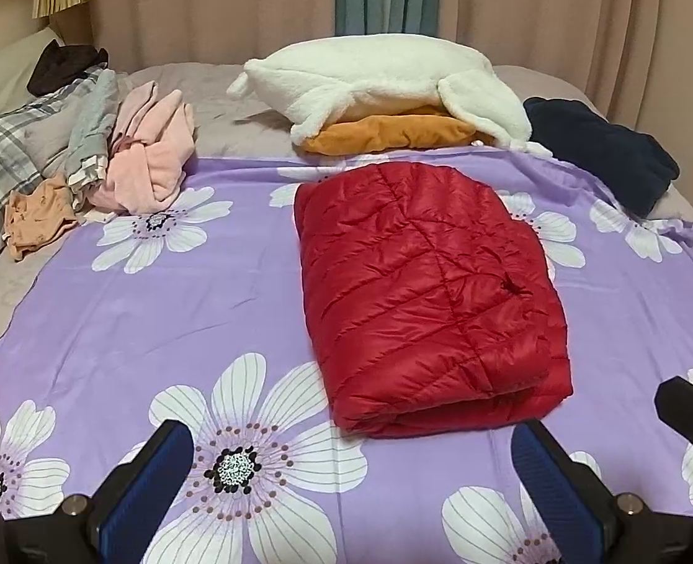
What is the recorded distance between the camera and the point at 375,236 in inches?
13.19

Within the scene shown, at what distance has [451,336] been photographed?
0.901 feet

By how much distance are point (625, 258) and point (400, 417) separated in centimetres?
49.6

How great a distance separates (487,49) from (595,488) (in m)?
1.503

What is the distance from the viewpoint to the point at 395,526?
261mm

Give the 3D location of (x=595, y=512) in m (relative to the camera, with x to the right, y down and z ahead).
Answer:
(0.053, 0.048, 0.057)

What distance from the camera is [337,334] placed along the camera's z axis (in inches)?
11.95

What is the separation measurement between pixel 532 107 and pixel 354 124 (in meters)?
0.382

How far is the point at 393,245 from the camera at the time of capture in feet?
1.050

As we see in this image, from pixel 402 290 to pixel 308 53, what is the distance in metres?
0.529

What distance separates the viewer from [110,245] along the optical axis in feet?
1.843

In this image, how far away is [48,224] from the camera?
1.962 feet

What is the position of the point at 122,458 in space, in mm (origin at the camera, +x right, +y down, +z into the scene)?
(-224, 168, 299)

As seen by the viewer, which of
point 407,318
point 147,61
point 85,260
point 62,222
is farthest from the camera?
point 147,61

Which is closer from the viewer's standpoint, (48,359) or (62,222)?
(48,359)

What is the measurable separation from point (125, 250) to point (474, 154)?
0.616m

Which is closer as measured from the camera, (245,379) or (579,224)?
(245,379)

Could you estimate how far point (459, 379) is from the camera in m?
0.259

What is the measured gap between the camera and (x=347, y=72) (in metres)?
0.598

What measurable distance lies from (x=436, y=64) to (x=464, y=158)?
0.640ft

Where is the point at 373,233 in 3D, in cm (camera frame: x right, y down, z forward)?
(2.4, -4.3, 33.8)

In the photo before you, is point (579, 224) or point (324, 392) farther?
point (579, 224)

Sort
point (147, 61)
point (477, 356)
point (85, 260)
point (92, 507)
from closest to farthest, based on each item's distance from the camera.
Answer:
point (92, 507) → point (477, 356) → point (85, 260) → point (147, 61)
